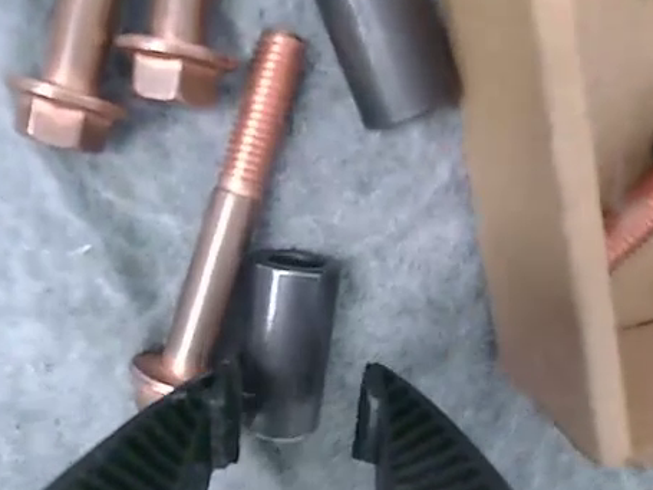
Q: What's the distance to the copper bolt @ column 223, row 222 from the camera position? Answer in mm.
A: Roughly 124 mm.
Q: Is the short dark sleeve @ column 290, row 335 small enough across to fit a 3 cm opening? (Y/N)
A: Y
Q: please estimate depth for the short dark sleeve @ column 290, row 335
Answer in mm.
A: Estimated at 121 mm.
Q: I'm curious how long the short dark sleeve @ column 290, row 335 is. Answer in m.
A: Looks like 0.039 m.
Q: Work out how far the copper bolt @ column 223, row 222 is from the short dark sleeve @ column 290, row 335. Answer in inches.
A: approx 1.0 in
